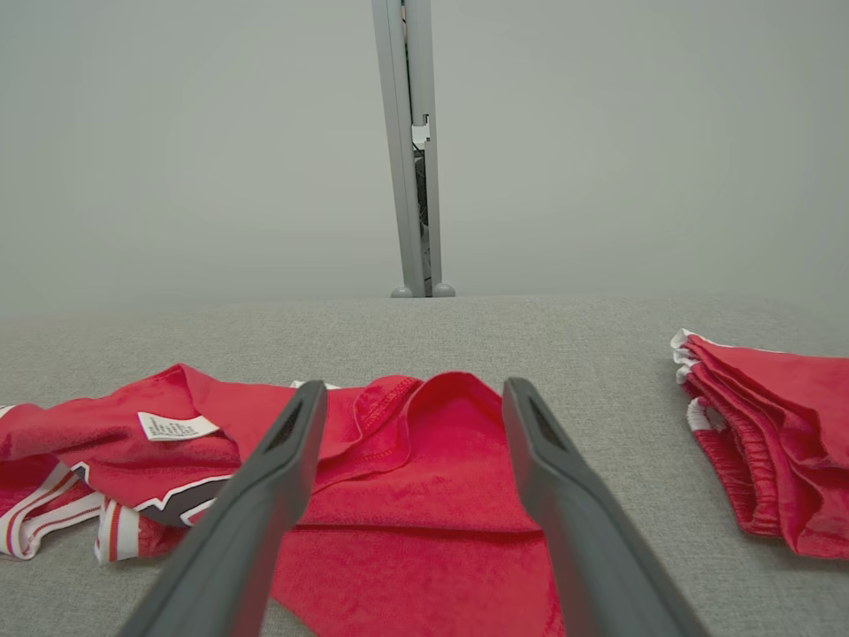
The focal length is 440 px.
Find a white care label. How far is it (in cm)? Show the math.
Location: (164, 427)
Opposite edges: (141, 425), (215, 431)
Size in pixels = sqrt((215 - 141)^2 + (431 - 425)^2) = 74 px
True size ≈ 3.5 cm
Depth = focal length * true size / size in pixels = 440 * 3.5 / 74 = 20.8 cm
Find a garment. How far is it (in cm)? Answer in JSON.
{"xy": [415, 558], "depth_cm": 19.4}
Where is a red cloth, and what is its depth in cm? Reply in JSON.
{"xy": [839, 441], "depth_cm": 18.6}
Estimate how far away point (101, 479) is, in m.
0.208
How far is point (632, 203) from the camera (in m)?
0.653
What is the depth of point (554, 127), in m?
0.610
